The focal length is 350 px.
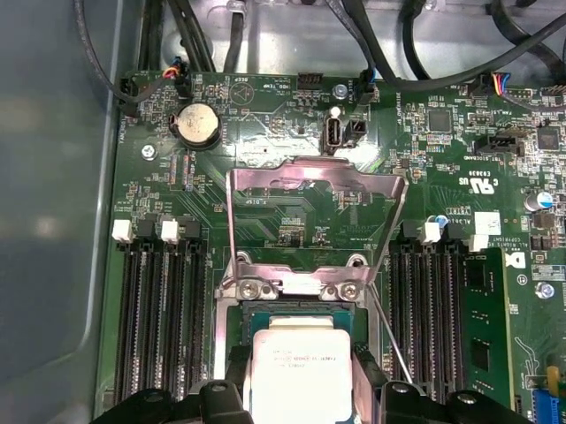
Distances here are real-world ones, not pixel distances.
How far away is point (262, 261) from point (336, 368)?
0.057 metres

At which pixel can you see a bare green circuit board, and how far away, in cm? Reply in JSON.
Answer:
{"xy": [442, 159], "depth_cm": 17.8}

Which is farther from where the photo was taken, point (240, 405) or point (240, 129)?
point (240, 129)

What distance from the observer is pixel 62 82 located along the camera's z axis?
13.0 centimetres

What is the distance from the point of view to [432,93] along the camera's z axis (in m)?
0.183

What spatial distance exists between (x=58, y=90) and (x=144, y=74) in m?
0.056

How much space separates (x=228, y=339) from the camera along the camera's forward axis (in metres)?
0.160

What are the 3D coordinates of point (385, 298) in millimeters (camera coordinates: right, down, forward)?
(49, 39, 165)

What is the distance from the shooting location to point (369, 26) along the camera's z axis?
138 mm

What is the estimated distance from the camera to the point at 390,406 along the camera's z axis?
0.098 meters

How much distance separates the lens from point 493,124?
18.2 centimetres

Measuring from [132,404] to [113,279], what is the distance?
7.9 cm

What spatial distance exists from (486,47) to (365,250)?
5.62 inches

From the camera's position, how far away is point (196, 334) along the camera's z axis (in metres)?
0.159

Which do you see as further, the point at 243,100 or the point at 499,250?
the point at 243,100

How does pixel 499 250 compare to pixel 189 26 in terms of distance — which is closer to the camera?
pixel 499 250

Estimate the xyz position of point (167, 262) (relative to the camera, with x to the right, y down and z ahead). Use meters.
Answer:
(-0.052, 0.022, 0.162)

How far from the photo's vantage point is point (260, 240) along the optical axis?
0.551 ft
